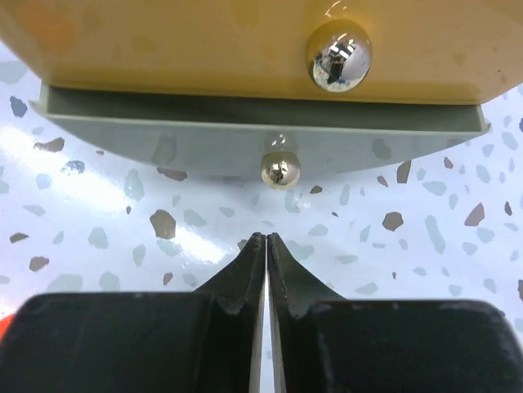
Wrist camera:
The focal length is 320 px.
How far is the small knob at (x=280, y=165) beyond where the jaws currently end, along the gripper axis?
4.1 cm

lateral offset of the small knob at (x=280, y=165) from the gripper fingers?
Right: 0.8 cm

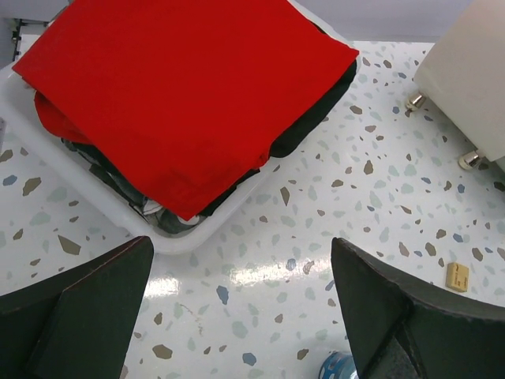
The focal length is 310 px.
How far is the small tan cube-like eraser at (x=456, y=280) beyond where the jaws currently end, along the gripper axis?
9.2 cm

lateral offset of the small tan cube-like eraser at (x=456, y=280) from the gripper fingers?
Right: 26.3 cm

